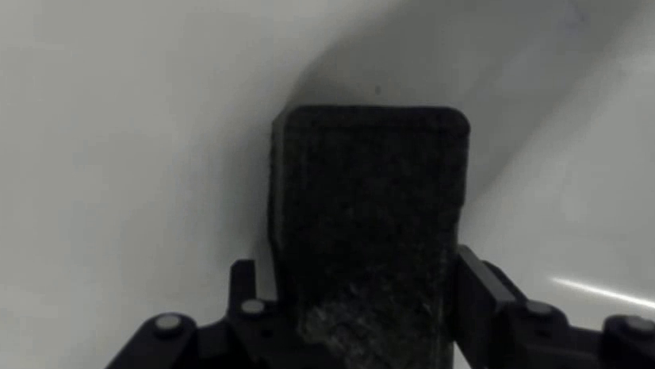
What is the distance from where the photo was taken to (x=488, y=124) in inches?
7.77

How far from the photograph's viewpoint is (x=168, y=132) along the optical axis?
16.6 centimetres

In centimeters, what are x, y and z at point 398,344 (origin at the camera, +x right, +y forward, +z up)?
(1.9, 15.1, -4.4)

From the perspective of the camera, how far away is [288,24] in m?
0.170

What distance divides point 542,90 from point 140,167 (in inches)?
5.43

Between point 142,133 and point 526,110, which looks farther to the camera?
point 526,110

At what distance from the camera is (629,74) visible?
20.3 centimetres

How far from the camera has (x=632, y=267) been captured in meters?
0.220

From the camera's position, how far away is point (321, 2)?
169 mm

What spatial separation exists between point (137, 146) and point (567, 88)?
0.147 metres

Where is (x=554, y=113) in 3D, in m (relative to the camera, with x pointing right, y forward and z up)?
(0.078, 0.203, 0.024)

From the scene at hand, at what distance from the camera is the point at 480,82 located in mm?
192

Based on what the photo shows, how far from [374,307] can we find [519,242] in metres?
0.088

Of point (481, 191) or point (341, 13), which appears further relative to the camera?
point (481, 191)

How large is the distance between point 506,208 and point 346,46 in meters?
0.086

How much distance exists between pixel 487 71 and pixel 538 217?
0.060m

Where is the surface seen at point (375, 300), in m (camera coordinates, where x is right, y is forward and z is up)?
(0.013, 0.149, -0.031)

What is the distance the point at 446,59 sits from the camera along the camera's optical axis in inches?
7.45

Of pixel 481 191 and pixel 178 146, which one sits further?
pixel 481 191

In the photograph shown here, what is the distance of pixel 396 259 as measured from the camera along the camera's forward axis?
5.86 inches

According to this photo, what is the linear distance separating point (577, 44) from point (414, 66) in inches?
2.17
